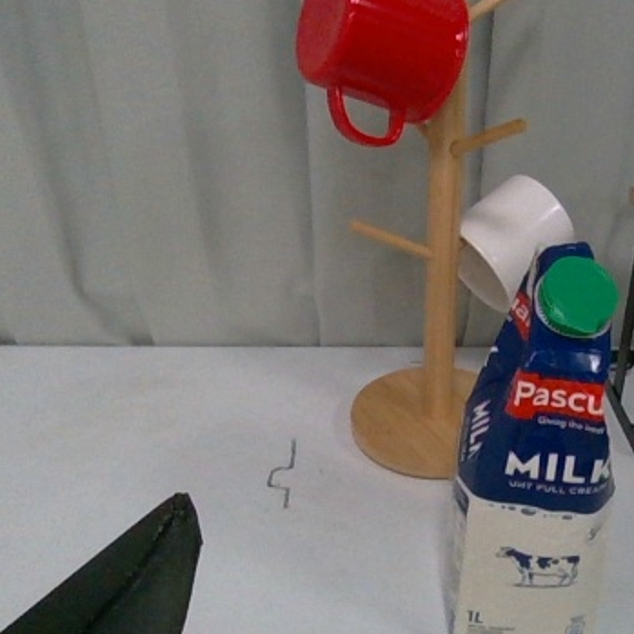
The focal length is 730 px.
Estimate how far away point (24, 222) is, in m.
0.539
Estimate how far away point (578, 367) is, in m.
0.277
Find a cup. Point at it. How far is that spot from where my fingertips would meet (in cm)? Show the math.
Where the fingertips would meet: at (477, 504), depth ~ 10.2 cm
Cup: at (384, 35), depth ~ 35.5 cm
Ahead = object depth - fingertip depth = 35.5 - 10.2 = 25.3 cm
Right of the fingertips ~ -2.4 cm
Down from the fingertips ~ -17.6 cm
Total distance = sqrt(ahead**2 + right**2 + down**2) = sqrt(25.3**2 + (-2.4)**2 + (-17.6)**2) = 30.9 cm
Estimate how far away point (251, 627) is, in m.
0.388
